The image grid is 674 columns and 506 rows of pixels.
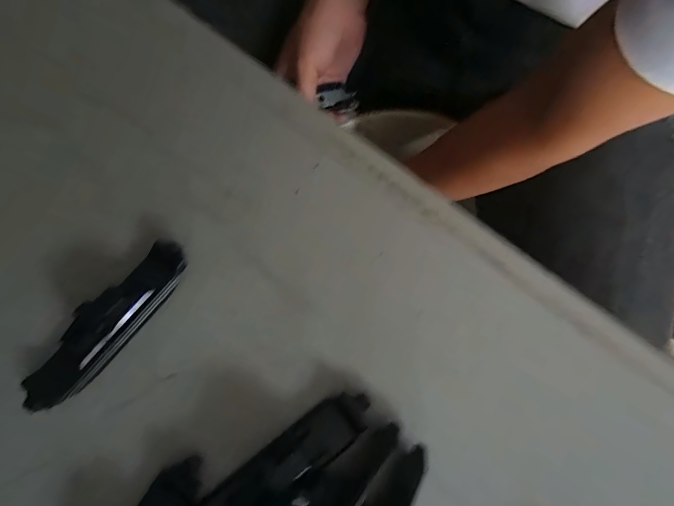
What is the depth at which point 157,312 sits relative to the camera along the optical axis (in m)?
0.158

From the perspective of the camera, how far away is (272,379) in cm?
15.1

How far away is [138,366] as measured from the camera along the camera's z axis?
0.153 m

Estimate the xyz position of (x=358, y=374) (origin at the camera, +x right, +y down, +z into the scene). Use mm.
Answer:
(9, 49, 151)

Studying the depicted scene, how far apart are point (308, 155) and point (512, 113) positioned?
175 mm

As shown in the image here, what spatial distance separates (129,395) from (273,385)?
5.8 centimetres

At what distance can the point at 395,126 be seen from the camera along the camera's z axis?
43.8cm

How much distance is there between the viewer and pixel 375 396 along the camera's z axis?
14.6cm

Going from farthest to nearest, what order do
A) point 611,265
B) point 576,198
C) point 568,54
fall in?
1. point 576,198
2. point 611,265
3. point 568,54

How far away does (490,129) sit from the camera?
284 millimetres

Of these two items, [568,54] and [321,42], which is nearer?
[568,54]

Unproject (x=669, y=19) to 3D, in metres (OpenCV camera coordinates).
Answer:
(0.136, -0.096, 0.153)

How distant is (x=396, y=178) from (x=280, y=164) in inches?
2.19

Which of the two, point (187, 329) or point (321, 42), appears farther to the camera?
point (321, 42)

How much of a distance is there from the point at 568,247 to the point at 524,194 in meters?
0.062

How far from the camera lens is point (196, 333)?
0.513 feet

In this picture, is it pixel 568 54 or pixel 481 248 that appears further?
pixel 568 54

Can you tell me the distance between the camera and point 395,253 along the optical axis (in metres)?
0.166

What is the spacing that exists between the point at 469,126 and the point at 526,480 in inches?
10.22

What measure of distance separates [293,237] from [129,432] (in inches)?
4.02

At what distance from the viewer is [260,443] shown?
144mm

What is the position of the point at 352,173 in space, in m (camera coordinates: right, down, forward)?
(0.007, -0.038, 0.177)

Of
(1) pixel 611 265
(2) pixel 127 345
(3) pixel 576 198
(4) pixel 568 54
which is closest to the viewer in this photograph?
(2) pixel 127 345
